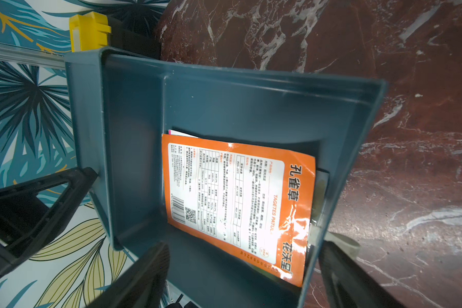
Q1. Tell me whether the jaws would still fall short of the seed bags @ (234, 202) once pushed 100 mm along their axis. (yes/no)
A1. no

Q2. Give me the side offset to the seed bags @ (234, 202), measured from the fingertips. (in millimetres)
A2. left by 9 mm

